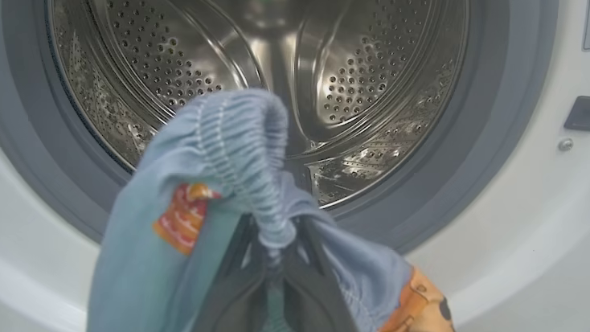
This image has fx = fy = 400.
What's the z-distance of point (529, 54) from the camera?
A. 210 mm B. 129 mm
A
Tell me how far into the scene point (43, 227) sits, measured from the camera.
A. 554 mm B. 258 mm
B
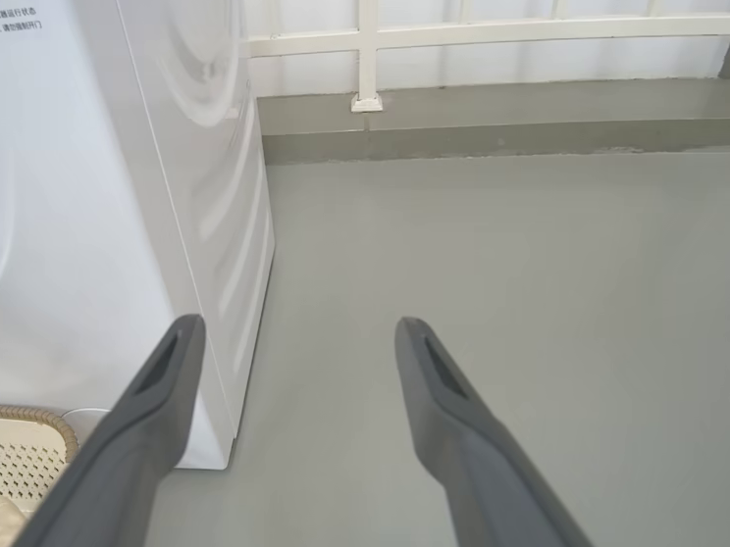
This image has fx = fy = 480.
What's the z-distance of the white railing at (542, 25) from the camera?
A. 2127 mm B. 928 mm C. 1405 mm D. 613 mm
B
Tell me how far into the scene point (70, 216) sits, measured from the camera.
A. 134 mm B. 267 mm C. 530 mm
B
